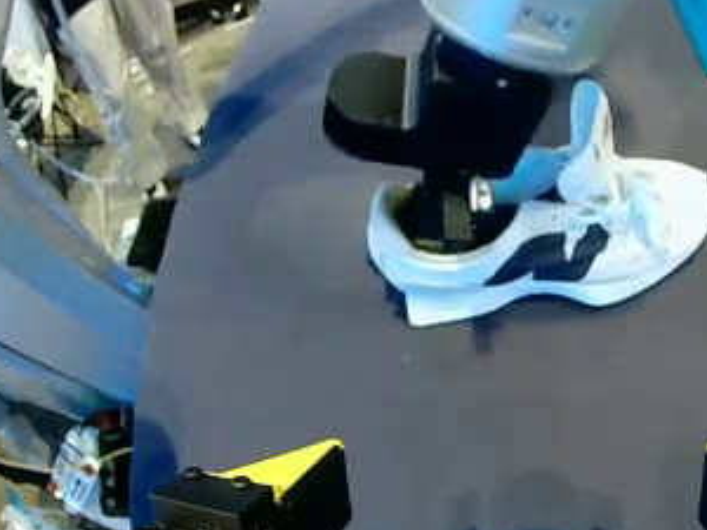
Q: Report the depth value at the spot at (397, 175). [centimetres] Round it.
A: The depth is 50 cm.
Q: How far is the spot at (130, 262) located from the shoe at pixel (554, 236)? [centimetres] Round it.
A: Around 112 cm.
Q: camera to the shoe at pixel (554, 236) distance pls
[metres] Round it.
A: The camera is 0.32 m from the shoe at pixel (554, 236).
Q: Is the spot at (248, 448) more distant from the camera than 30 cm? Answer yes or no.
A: Yes
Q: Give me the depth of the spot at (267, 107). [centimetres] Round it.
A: The camera is 62 cm from the spot at (267, 107).
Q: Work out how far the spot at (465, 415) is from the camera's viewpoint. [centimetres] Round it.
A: I'd say 37 cm.
